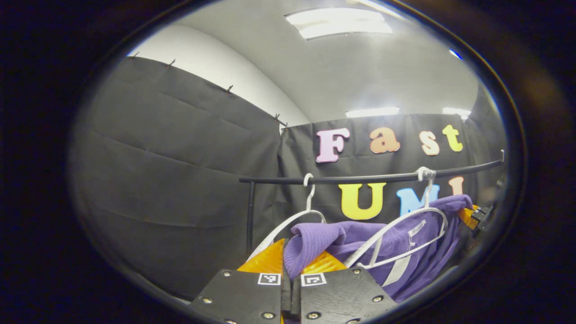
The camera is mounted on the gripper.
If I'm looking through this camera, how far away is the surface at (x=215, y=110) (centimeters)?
89.4 centimeters
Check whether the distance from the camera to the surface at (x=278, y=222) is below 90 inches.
yes
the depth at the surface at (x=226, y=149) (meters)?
0.927 meters
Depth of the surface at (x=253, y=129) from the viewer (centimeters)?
115.8 centimeters
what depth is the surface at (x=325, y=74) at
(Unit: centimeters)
186.7 centimeters
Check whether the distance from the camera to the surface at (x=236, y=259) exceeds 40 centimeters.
yes
